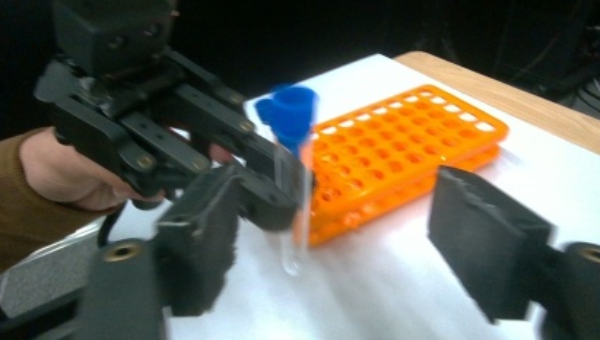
[request] Could you check which is nearer to the camera, point (516, 12) or the orange rack located at (403, 155)?
[reply] the orange rack located at (403, 155)
[request] I want the one farther from the camera, point (199, 228) or point (164, 137).
[reply] point (164, 137)
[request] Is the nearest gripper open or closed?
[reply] The nearest gripper is open.
[request] Can you tell how far point (383, 26) is from the camera?
[reply] 1.356m
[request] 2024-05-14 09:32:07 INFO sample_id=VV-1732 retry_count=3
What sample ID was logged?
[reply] The logged sample ID is VV-1732.
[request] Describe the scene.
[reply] A hand at the left works a black gripper that is beside a clear tube with a blue top. Behind it, an orange rack with rows of holes sits on a white surface with a wooden edge. The dark jaws of another gripper are in the foreground.
[request] What is the Euclidean distance between the orange rack located at (403, 155) and point (381, 190)?
[reply] 0.048m
